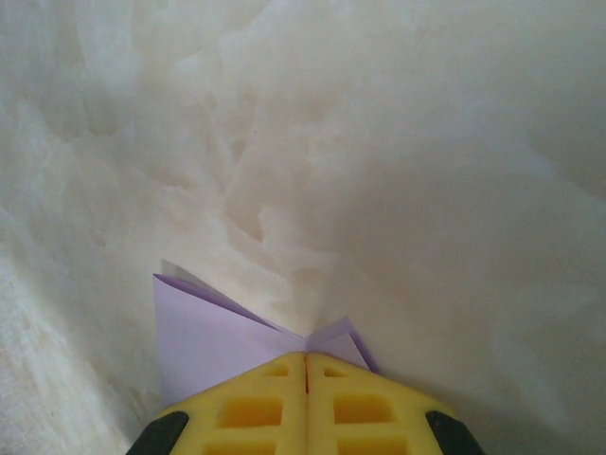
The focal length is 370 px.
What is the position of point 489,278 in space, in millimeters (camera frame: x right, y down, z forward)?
(32, 8, 63)

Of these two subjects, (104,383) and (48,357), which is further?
(48,357)

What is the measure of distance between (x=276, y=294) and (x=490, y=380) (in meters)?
0.051

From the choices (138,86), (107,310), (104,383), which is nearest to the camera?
(138,86)

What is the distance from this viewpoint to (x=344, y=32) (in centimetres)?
6.9

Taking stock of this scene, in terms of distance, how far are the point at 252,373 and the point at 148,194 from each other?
0.071 meters

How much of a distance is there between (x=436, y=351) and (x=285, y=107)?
0.059 meters

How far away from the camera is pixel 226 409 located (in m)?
0.069

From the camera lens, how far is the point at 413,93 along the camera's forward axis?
0.209ft

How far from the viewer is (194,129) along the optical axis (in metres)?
0.100

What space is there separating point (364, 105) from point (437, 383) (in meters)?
0.056

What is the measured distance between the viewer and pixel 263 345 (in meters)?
0.101

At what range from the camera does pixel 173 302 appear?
12.2cm

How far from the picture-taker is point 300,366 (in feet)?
0.267

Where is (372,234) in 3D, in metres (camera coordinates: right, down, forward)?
(0.014, 0.001, 0.075)

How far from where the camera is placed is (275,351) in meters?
0.099

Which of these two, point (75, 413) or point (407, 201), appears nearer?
point (407, 201)

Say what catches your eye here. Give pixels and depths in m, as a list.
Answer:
- lilac paper [204, 341]: 0.117 m
- pale table [379, 142]: 0.070 m
